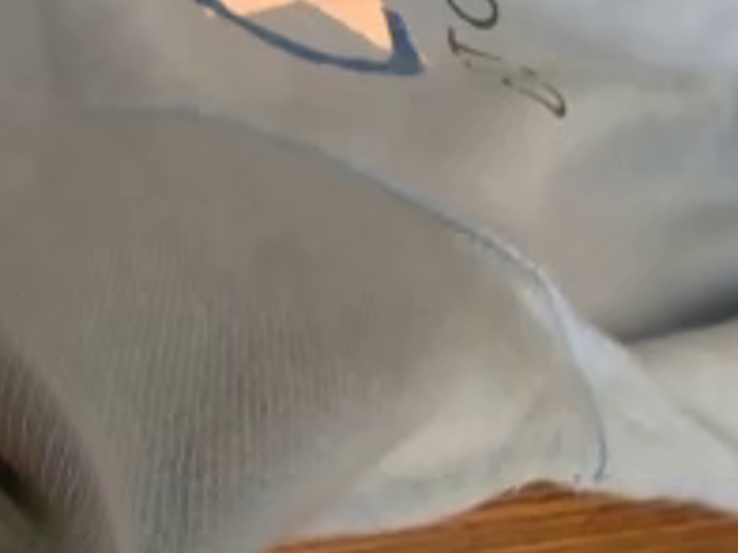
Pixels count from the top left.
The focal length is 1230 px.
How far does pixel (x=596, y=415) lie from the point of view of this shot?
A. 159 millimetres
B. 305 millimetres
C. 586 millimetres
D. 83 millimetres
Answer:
B.
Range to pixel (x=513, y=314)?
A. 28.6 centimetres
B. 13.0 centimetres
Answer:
A.
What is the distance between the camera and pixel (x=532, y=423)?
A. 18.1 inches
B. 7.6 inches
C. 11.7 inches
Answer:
C.
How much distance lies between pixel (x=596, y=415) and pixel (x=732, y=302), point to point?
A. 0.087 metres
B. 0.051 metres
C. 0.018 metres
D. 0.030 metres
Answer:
B.
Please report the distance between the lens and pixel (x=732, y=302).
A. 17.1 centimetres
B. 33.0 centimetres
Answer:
B.
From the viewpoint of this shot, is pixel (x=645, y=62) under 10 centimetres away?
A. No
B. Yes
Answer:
A.
